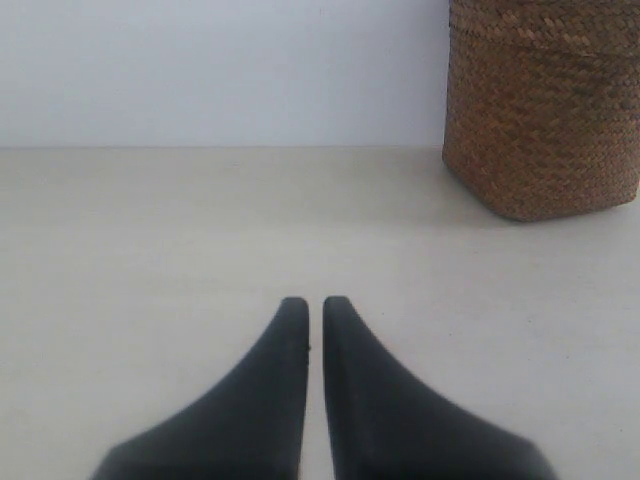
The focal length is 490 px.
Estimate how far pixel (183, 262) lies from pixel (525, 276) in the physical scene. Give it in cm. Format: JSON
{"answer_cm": 31.1}
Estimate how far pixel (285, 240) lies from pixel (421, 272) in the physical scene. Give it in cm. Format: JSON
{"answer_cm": 13.6}
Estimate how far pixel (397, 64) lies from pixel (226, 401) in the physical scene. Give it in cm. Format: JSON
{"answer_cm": 61.7}
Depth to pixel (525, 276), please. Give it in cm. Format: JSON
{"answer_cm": 44.2}
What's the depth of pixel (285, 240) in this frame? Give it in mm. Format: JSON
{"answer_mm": 490}
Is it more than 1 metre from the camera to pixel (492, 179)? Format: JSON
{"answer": false}
